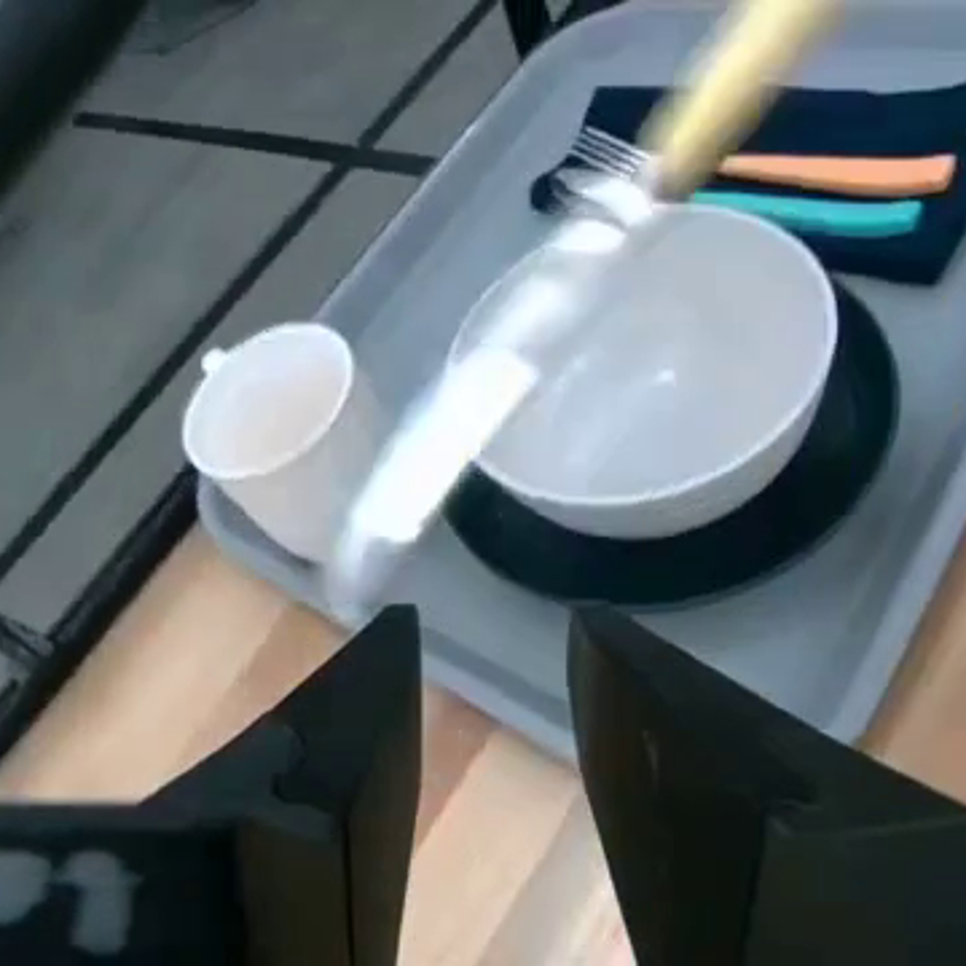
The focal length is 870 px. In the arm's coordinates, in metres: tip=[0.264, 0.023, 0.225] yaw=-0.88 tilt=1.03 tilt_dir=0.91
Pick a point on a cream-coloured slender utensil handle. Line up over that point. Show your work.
Cream-coloured slender utensil handle: pixel (693, 135)
Spot straight below the gripper: (708, 955)
Offset right in the picture ≈ 0.044 m
Offset up in the picture ≈ 0.114 m
Picture right, in the arm's axes = (cos(yaw), sin(yaw)) = (cos(-0.88), sin(-0.88)) = (0.637, -0.771)
Picture up, in the arm's axes = (-sin(yaw), cos(yaw)) = (0.771, 0.637)
Move = offset right × picture right + offset up × picture up = 0.044 × (0.637, -0.771) + 0.114 × (0.771, 0.637) = (0.116, 0.039) m
New position = tip + move = (0.264, 0.023) + (0.116, 0.039) = (0.380, 0.062) m
Length of the move = √(0.116² + 0.039²) = 0.122 m
Lined up before moving (within 0.02 m)? 0.122 ≥ 0.02, so no
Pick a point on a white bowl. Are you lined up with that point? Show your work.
White bowl: pixel (658, 427)
Spot straight below the gripper: (708, 955)
Offset right in the picture ≈ 0.021 m (measured parallel to the ground, though from here the point appears left of the landing spot)
Offset up in the picture ≈ 0.208 m
Picture right, in the arm's axes = (cos(yaw), sin(yaw)) = (cos(-0.88), sin(-0.88)) = (0.637, -0.771)
Picture up, in the arm's axes = (-sin(yaw), cos(yaw)) = (0.771, 0.637)
Move = offset right × picture right + offset up × picture up = 0.021 × (0.637, -0.771) + 0.208 × (0.771, 0.637) = (0.174, 0.116) m
New position = tip + move = (0.264, 0.023) + (0.174, 0.116) = (0.438, 0.139) m
Length of the move = √(0.174² + 0.116²) = 0.209 m
Lined up (within 0.02 m)? 0.209 ≥ 0.02, so no
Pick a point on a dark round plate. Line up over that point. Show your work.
Dark round plate: pixel (580, 567)
Spot straight below the gripper: (708, 955)
Offset right in the picture ≈ -0.022 m
Offset up in the picture ≈ 0.145 m
Picture right, in the arm's axes = (cos(yaw), sin(yaw)) = (cos(-0.88), sin(-0.88)) = (0.637, -0.771)
Picture up, in the arm's axes = (-sin(yaw), cos(yaw)) = (0.771, 0.637)
Move = offset right × picture right + offset up × picture up = -0.022 × (0.637, -0.771) + 0.145 × (0.771, 0.637) = (0.098, 0.109) m
New position = tip + move = (0.264, 0.023) + (0.098, 0.109) = (0.362, 0.132) m
Length of the move = √(0.098² + 0.109²) = 0.147 m
Lined up before moving (within 0.02 m)? 0.147 ≥ 0.02, so no
